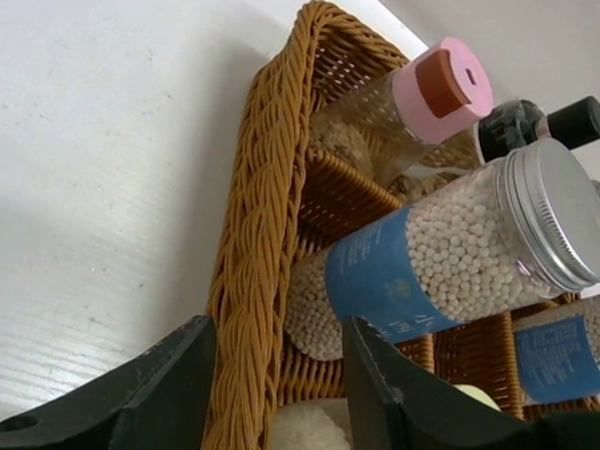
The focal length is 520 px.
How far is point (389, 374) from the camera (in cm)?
9.8
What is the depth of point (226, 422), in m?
0.197
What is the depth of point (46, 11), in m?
0.257
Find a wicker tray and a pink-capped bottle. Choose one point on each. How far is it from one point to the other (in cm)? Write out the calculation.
Wicker tray: at (295, 198), depth: about 23.9 cm
Pink-capped bottle: at (381, 127), depth: about 29.0 cm
Gap across the image: about 6.7 cm
Depth gap = 29.0 - 23.9 = 5.1 cm
Total distance = sqrt(gap across the image^2 + depth gap^2) = sqrt(6.7^2 + 5.1^2) = 8.4 cm
